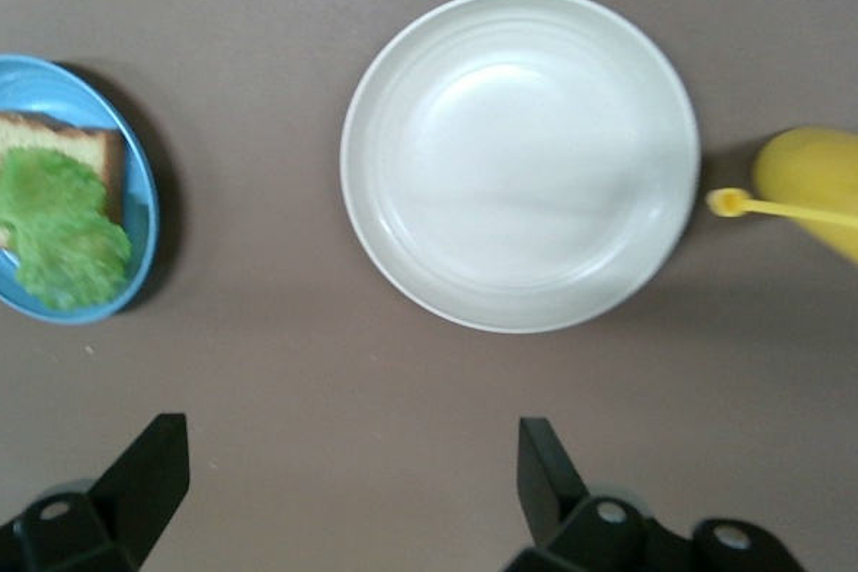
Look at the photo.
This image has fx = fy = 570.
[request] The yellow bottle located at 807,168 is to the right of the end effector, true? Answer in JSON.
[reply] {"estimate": true}
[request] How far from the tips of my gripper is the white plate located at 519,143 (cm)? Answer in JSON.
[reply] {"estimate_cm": 21.8}
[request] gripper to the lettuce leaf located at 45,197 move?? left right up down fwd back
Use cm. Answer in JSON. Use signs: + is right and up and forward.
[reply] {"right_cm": -23.4, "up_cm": 5.2, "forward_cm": 23.9}
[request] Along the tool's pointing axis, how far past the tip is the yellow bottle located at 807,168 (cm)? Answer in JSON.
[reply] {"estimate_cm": 9.4}
